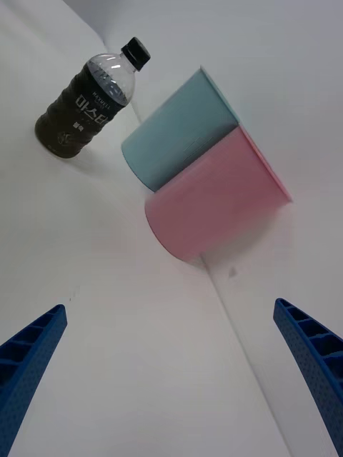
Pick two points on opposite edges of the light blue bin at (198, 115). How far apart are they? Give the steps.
Physical size: about 22.0 cm
Opposite edges: (131, 167), (221, 95)
Size in the image = sqrt((221 - 131)^2 + (167 - 95)^2) = 115 px
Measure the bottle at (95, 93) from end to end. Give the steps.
Physical size: about 18.2 cm
Opposite edges: (44, 145), (143, 46)
Size in the image = sqrt((143 - 44)^2 + (145 - 46)^2) = 140 px
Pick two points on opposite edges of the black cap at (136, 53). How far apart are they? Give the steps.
Physical size: about 2.5 cm
Opposite edges: (129, 60), (144, 46)
Size in the image = sqrt((144 - 129)^2 + (60 - 46)^2) = 21 px
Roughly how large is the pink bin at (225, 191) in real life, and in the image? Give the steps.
Physical size: about 22.1 cm
Opposite edges: (155, 235), (266, 162)
Size in the image = sqrt((266 - 155)^2 + (235 - 162)^2) = 133 px
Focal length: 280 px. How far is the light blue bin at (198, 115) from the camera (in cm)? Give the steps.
Depth = focal length * physical size / size in the image = 280 * 22.0 / 115 = 53.6 cm
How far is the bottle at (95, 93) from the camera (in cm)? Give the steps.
Depth = focal length * physical size / size in the image = 280 * 18.2 / 140 = 36.4 cm
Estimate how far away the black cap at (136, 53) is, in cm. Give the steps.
Depth = focal length * physical size / size in the image = 280 * 2.5 / 21 = 33.3 cm
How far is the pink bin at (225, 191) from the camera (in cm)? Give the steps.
Depth = focal length * physical size / size in the image = 280 * 22.1 / 133 = 46.5 cm
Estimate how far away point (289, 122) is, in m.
0.57
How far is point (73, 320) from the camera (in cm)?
27.7
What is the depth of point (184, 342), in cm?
40.4
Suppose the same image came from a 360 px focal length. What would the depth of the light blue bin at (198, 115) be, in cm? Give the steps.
Depth = focal length * physical size / size in the image = 360 * 22.0 / 115 = 68.9 cm
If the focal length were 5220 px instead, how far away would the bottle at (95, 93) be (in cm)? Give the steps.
Depth = focal length * physical size / size in the image = 5220 * 18.2 / 140 = 678.6 cm
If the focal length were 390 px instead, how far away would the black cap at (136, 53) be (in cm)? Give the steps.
Depth = focal length * physical size / size in the image = 390 * 2.5 / 21 = 46.4 cm
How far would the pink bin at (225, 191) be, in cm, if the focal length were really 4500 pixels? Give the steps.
Depth = focal length * physical size / size in the image = 4500 * 22.1 / 133 = 747.7 cm
